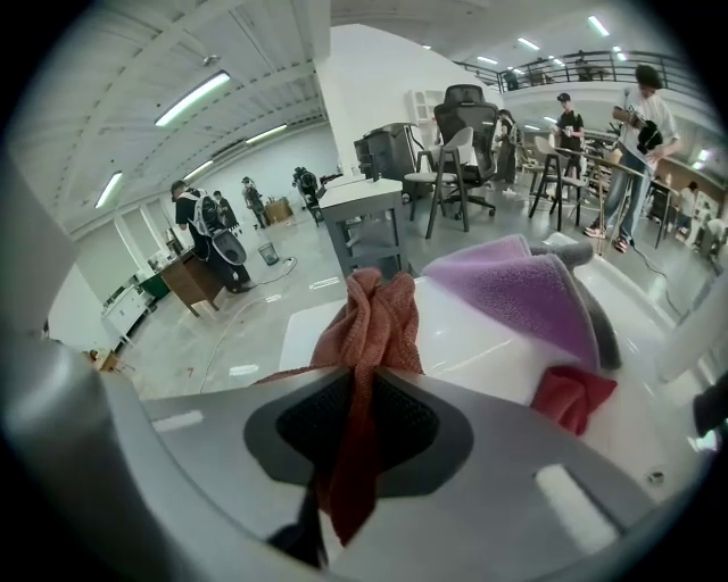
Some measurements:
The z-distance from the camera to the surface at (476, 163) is one hundred eleven centimetres.
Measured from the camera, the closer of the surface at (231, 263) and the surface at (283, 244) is the surface at (231, 263).
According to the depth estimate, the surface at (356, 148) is two hundred eleven centimetres from the camera.
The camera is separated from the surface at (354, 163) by two hundred twenty-five centimetres.
